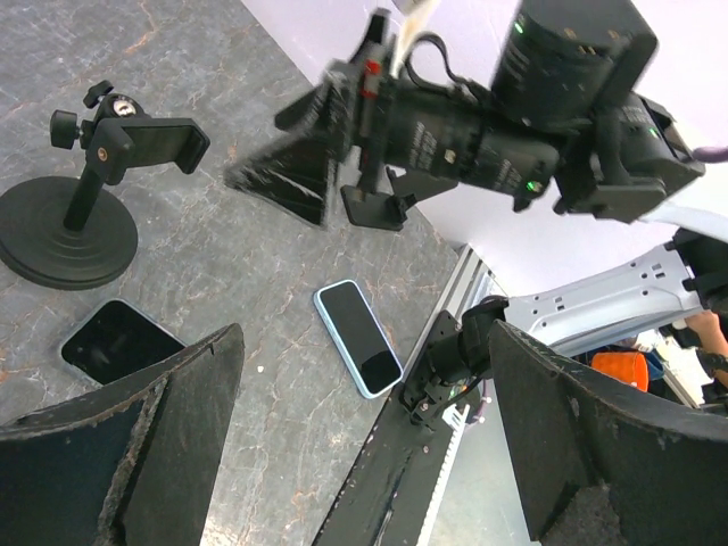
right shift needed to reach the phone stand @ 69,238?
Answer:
no
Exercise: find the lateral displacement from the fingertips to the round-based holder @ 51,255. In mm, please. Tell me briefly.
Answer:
Measured left/right from the fingertips, the round-based holder @ 51,255 sits 268mm to the left.
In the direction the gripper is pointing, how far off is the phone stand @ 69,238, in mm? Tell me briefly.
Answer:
Depth-wise, along the approach, the phone stand @ 69,238 lies in front of the fingers by 192mm.
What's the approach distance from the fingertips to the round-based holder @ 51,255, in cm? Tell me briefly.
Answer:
The axial distance from the jaws to the round-based holder @ 51,255 is 17.1cm.
